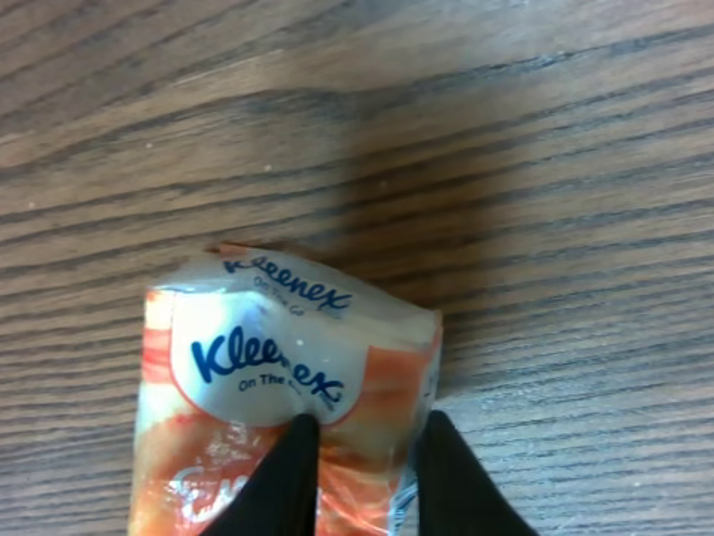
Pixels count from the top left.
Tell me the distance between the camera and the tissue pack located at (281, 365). 8.7 cm
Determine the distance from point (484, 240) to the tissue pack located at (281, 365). 4.6 cm
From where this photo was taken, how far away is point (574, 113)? 8.7 cm
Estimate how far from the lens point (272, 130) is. 9.7 cm
